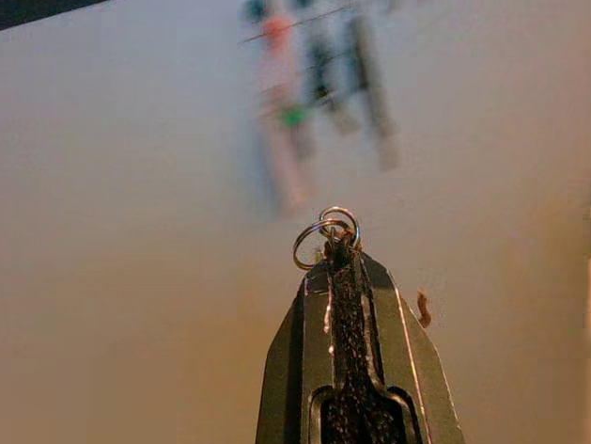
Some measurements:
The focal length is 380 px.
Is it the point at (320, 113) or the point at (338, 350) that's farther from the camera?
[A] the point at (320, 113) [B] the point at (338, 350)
[A]
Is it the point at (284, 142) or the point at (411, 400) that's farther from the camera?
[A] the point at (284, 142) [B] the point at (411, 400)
[A]
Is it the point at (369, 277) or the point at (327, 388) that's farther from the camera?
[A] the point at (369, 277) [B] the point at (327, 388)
[A]
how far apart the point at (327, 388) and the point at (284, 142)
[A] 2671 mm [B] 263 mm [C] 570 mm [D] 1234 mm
[B]
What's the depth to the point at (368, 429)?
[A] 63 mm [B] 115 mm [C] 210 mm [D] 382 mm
[A]
